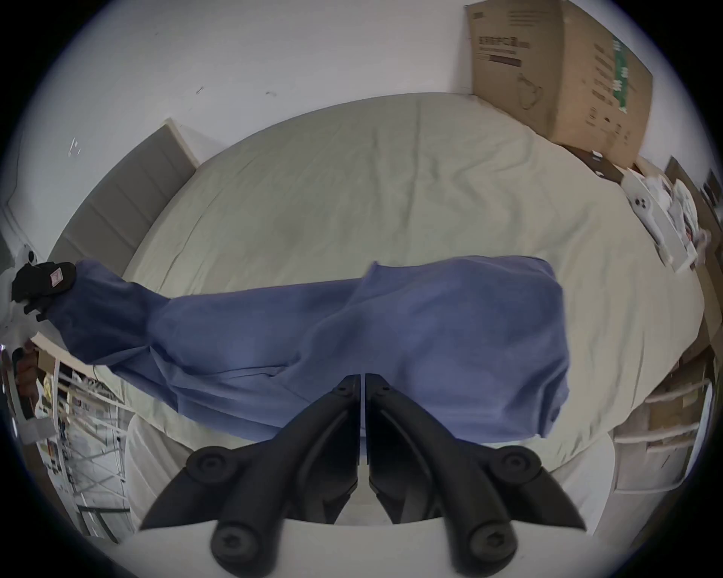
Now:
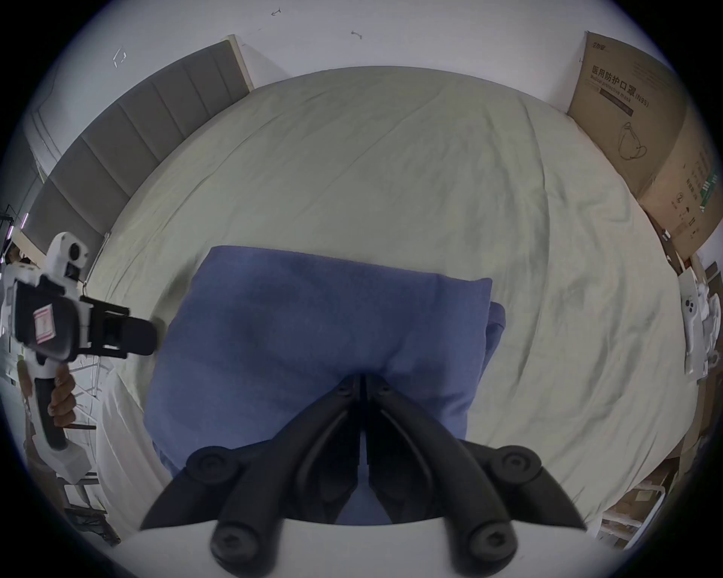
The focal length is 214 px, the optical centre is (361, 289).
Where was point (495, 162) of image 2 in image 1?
[371, 175]
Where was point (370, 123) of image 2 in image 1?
[281, 181]
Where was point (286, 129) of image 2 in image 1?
[227, 203]
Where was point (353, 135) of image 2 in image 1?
[269, 195]
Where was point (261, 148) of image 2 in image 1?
[212, 223]
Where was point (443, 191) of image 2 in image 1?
[325, 216]
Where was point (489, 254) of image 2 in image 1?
[356, 246]
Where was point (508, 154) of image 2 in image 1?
[385, 163]
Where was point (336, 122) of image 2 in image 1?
[259, 188]
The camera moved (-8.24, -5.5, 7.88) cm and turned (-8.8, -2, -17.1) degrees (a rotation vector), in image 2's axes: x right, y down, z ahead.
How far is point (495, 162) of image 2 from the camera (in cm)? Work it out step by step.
Match in image 1: (371, 175)
Lens distortion: too large to triangulate
Estimated depth ≈ 20.4 cm
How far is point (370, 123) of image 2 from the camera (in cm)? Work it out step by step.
Match in image 1: (281, 181)
Lens distortion: too large to triangulate
Estimated depth ≈ 26.2 cm
